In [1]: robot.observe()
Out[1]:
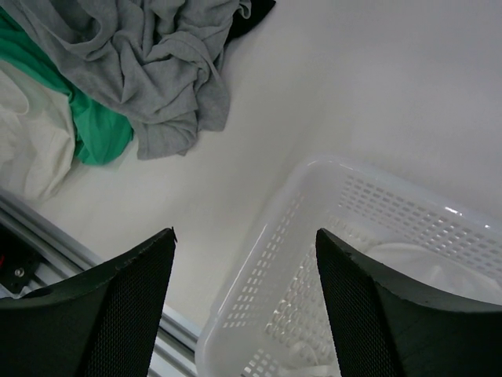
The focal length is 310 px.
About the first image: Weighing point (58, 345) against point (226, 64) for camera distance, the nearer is point (58, 345).
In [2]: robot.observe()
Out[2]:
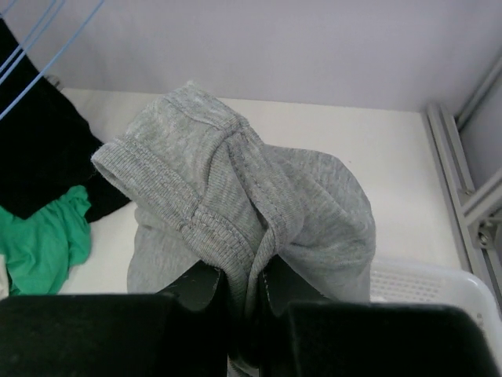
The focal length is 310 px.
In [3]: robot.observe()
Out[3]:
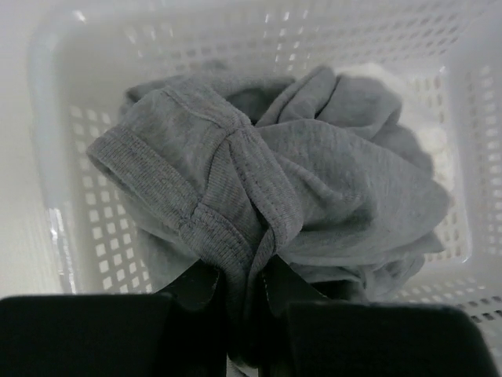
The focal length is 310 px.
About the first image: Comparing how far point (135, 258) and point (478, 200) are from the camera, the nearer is point (135, 258).
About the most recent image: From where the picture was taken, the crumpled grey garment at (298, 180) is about 12.0 cm away.
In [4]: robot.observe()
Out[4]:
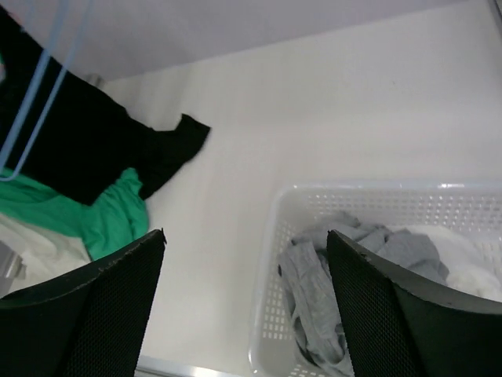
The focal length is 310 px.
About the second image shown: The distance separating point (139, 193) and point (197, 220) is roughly 2.2 cm.
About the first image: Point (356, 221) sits 38.7 cm from the camera.
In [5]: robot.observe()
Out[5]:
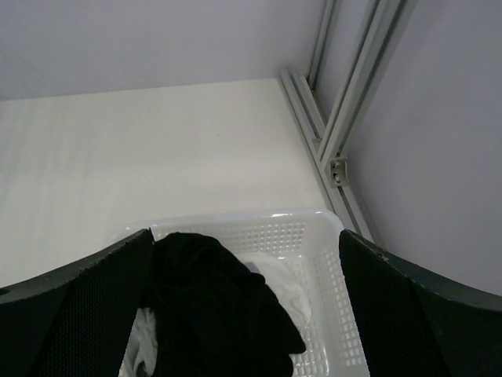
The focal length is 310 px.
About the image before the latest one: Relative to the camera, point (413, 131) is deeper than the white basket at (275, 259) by 10.2 cm.
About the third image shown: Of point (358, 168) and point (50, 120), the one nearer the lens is point (358, 168).
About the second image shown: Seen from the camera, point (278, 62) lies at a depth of 70.4 cm.
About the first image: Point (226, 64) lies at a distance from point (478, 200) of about 39.7 cm.
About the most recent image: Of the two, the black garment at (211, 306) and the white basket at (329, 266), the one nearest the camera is the black garment.
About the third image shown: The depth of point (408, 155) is 17.0 cm.
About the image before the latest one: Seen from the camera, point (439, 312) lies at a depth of 6.0 cm.
